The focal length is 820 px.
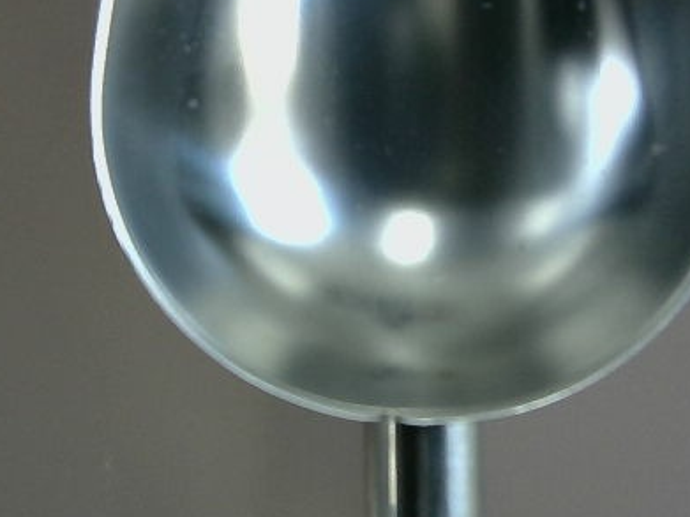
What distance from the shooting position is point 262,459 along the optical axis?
16.06 inches

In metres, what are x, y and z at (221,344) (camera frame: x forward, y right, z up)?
(0.105, -0.016, -0.011)

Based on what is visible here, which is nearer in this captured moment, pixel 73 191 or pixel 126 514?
pixel 73 191

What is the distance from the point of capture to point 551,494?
1.300 ft

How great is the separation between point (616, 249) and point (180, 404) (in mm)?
330

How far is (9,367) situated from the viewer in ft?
1.354

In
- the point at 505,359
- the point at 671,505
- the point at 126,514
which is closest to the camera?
the point at 505,359

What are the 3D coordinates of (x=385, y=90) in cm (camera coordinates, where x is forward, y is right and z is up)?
(11.1, 0.6, 2.3)

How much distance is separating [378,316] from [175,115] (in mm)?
37

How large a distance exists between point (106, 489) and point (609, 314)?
1.200 feet

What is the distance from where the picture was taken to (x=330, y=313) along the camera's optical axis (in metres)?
0.106

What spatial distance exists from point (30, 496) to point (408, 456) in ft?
1.251

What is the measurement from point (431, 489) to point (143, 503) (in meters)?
0.355

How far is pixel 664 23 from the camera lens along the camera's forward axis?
10.8 cm

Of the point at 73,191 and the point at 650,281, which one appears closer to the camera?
the point at 650,281

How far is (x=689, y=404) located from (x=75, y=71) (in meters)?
0.326

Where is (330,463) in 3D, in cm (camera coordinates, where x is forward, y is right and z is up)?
(40.4, -0.7, -9.9)

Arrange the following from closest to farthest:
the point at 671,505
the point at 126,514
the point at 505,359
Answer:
the point at 505,359 → the point at 671,505 → the point at 126,514

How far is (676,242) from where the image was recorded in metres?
0.106

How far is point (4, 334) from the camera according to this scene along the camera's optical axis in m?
0.410

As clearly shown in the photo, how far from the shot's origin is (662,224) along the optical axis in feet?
0.350

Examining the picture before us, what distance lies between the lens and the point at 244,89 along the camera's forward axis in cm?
10.7
